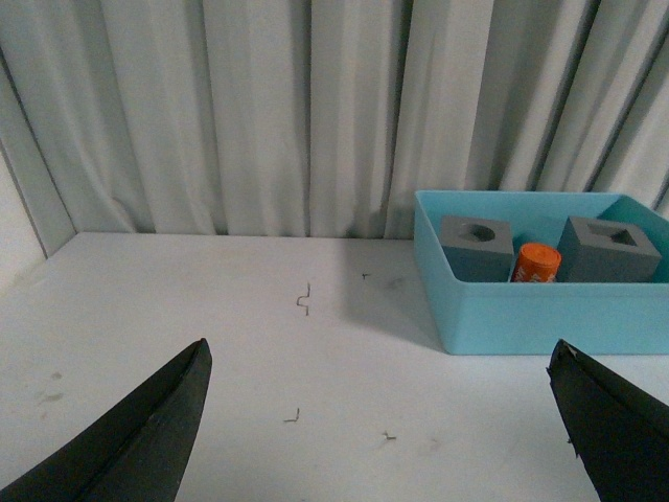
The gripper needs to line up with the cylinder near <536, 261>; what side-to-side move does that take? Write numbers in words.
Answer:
Right two hundred twenty-nine millimetres.
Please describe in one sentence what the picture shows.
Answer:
Two dark gripper fingers extend over a white tabletop on which a blue open-topped container holds two grey blocks with holes and an orange-red cylindrical object, with pale curtains in the background.
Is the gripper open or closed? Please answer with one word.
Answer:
Open
